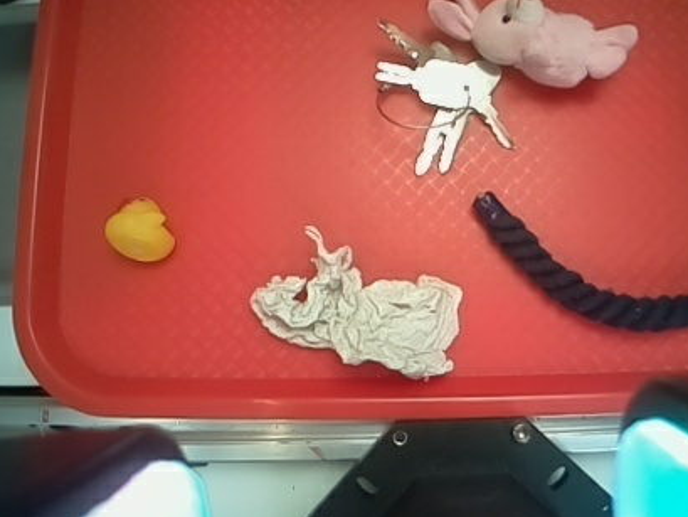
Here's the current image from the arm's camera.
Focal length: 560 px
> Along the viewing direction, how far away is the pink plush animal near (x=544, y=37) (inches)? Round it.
I'd say 10 in.
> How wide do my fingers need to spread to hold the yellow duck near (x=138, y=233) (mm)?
About 29 mm.
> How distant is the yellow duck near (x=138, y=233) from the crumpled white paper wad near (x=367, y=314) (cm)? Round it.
I get 12 cm.
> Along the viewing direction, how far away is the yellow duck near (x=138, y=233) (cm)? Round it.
Looks like 27 cm.
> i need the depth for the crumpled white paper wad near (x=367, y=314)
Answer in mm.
Looks like 266 mm.
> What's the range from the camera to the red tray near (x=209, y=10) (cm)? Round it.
30 cm.
